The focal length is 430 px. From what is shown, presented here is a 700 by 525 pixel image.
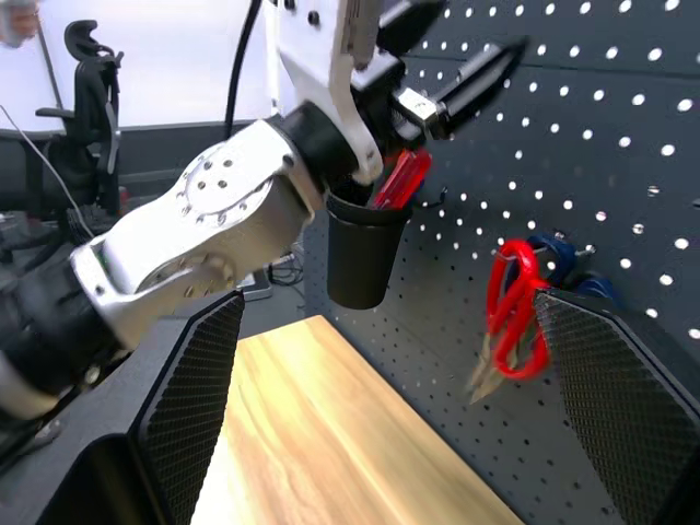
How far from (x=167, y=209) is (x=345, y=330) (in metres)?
0.47

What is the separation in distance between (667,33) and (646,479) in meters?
0.24

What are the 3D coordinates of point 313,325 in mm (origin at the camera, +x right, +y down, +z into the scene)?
(-48, 98, 677)

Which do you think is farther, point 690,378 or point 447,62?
point 447,62

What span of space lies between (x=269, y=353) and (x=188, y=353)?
556 millimetres

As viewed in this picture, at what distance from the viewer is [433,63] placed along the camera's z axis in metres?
0.36

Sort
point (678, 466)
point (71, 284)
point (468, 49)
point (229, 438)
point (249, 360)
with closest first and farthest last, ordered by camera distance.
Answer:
point (678, 466), point (71, 284), point (468, 49), point (229, 438), point (249, 360)

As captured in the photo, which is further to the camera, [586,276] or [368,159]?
[586,276]

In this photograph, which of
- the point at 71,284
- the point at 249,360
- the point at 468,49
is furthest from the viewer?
the point at 249,360

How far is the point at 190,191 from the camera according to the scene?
20.3 cm

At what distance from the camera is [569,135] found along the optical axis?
26.4cm

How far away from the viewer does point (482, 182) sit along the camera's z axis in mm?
333

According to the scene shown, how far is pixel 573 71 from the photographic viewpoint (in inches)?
10.01

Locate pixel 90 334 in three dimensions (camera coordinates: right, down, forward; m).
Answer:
(-0.114, 0.032, 0.192)

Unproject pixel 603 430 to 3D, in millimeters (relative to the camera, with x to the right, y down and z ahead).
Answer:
(48, 31, 80)

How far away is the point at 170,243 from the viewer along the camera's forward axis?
19.2 cm

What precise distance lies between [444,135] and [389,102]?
3.3 cm

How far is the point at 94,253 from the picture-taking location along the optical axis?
200 mm

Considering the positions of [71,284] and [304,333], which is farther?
[304,333]

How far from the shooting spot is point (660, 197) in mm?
229

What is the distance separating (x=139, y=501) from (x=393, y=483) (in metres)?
0.42

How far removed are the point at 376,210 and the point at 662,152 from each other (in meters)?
0.18

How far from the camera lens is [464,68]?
0.23 meters
